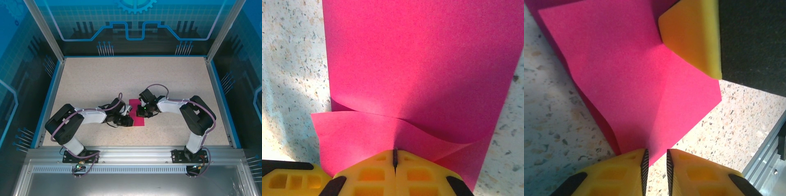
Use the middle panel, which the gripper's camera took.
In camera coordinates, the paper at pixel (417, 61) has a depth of 0.073 metres.
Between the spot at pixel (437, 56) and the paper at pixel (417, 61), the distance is 0.009 metres.
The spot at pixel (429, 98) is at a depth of 0.075 metres.
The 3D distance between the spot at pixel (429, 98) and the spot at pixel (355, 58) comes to 0.047 metres.
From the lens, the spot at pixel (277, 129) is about 0.167 metres away.
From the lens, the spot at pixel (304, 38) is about 0.107 metres away.
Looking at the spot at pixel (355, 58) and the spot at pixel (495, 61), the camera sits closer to the spot at pixel (495, 61).
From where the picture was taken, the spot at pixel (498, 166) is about 0.069 metres away.
